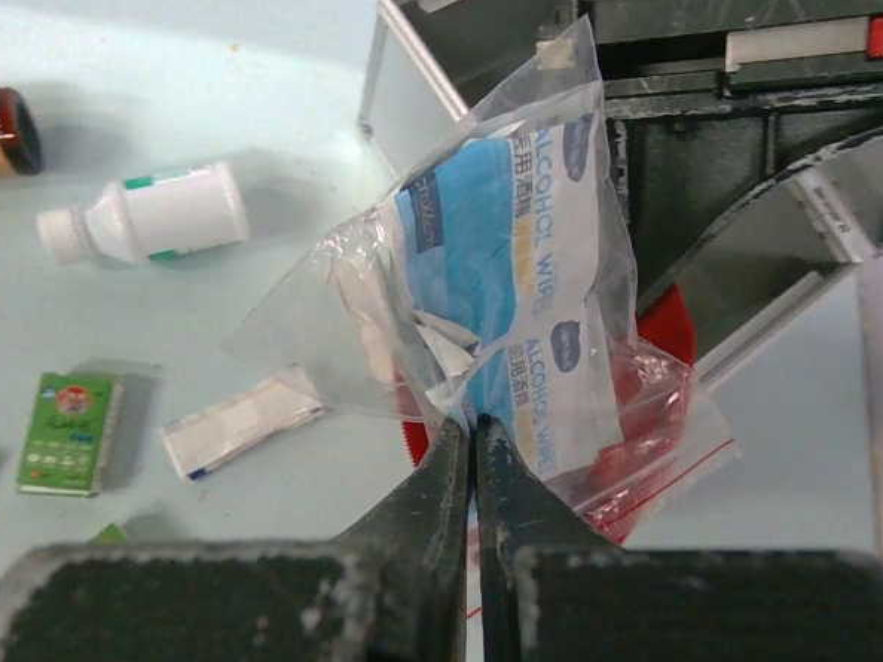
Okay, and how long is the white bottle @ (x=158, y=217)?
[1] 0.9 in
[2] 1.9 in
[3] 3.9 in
3
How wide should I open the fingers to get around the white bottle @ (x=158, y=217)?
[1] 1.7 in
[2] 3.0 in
1
